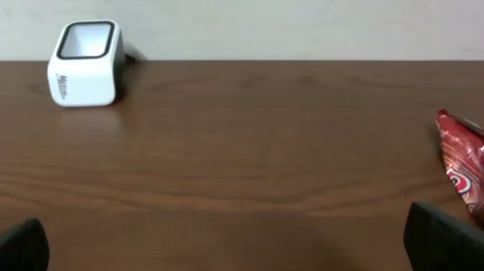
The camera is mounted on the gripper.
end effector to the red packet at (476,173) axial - 20.9 cm
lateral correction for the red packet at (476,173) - Right
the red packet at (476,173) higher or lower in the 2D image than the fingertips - Higher
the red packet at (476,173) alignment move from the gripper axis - 24.4 cm to the right, then 11.9 cm down
